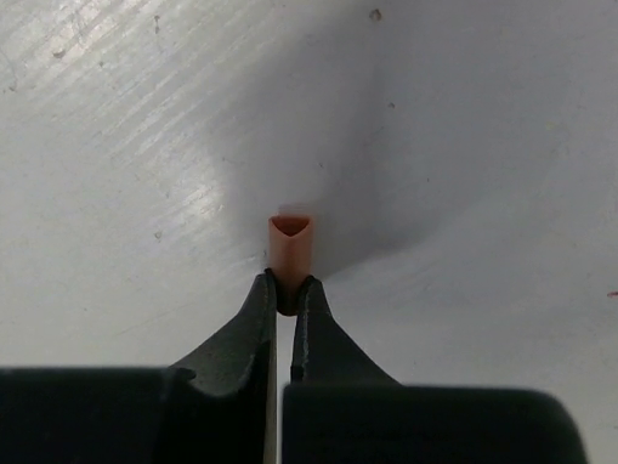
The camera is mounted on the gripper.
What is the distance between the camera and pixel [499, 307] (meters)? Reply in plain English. Pixel [499, 307] appears at a camera distance of 0.164 meters.
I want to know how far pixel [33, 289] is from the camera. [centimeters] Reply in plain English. From the viewpoint of this photo, pixel [33, 289] is 15.5 centimeters away.
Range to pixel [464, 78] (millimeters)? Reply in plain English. Relative to the camera, pixel [464, 78] sits at a depth of 121 millimeters.
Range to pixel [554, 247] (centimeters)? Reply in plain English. The camera is separated from pixel [554, 247] by 15.1 centimeters.
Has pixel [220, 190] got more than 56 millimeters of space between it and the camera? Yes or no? Yes
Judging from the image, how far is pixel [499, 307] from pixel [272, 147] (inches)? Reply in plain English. The Euclidean distance from pixel [499, 307] to pixel [272, 147] measures 3.8 inches.
